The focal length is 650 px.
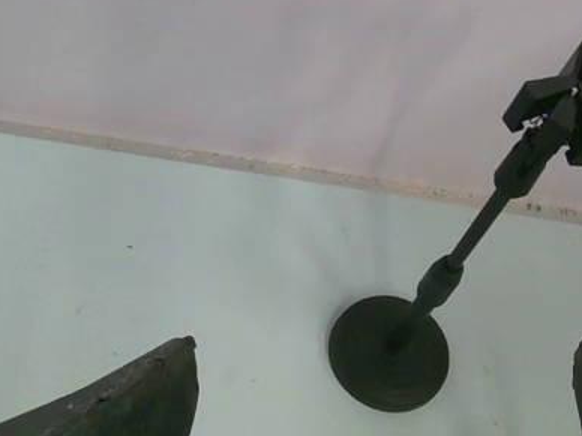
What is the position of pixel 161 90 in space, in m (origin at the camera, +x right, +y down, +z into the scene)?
(-0.113, -0.114, 0.621)

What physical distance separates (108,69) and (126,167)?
91 mm

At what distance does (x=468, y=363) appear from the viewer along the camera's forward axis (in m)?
0.58

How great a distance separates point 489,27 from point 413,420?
0.34 meters

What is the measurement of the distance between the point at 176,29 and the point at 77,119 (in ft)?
0.49

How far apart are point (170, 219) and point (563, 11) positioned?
0.39 meters

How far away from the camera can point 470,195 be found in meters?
0.71

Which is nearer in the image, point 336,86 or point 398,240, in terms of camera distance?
point 336,86

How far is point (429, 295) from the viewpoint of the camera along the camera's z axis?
1.552ft

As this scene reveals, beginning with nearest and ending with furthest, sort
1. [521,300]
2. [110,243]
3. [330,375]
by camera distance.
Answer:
[330,375] < [110,243] < [521,300]

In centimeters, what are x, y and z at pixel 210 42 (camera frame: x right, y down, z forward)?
(-6.4, -14.8, 57.7)

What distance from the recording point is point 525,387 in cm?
57.1

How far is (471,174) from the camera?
27.27 inches

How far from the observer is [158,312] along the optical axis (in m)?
0.56

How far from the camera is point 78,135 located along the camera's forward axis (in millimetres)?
658

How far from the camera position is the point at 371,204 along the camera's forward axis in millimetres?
673

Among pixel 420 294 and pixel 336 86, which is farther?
pixel 336 86

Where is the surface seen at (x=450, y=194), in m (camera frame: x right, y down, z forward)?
(0.179, -0.027, 0.706)

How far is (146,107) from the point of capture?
0.64 metres

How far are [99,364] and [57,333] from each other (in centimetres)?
4.3

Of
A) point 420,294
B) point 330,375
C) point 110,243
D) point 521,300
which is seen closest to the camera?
point 420,294

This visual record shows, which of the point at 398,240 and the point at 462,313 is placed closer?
the point at 462,313

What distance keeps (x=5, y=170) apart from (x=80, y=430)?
0.57 m
